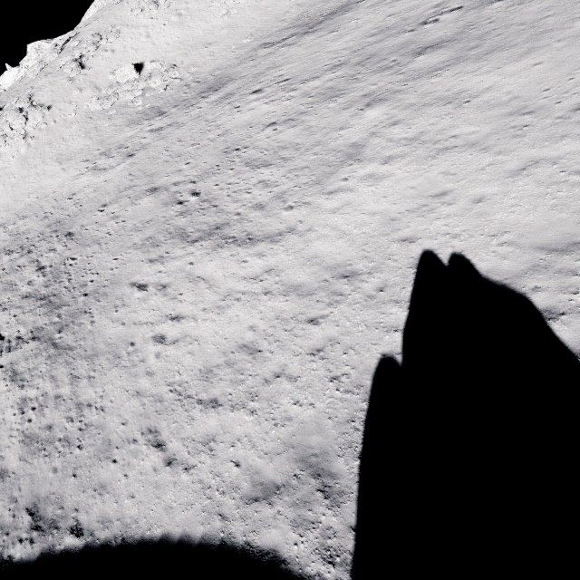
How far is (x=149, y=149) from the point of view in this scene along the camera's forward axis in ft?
73.9

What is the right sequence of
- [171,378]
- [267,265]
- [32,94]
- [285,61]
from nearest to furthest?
1. [171,378]
2. [267,265]
3. [285,61]
4. [32,94]

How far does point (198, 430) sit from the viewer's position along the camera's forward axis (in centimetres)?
886

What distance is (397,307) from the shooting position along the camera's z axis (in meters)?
8.59

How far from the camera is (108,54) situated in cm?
3447

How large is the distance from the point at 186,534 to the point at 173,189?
16389 millimetres

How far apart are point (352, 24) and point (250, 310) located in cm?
2245

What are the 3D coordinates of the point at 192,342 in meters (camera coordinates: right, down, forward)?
(-3.66, 1.96, 10.89)

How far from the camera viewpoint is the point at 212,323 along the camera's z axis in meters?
11.0

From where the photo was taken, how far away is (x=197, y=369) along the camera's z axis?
10180 mm

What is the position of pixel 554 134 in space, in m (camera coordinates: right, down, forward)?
(8.26, -4.86, 9.06)

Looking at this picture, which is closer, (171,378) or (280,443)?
(280,443)

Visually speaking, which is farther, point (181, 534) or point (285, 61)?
point (285, 61)

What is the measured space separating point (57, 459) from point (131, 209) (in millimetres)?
13523

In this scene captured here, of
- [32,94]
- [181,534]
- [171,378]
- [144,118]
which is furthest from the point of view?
[32,94]

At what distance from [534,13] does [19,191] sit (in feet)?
133

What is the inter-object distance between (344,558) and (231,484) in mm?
3212

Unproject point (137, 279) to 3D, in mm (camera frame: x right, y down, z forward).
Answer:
(-7409, -506, 14070)

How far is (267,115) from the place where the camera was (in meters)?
17.9

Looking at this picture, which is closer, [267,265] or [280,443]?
[280,443]

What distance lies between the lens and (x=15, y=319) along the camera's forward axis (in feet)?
51.1

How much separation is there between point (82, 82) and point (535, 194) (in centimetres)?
4469

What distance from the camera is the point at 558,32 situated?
1108cm
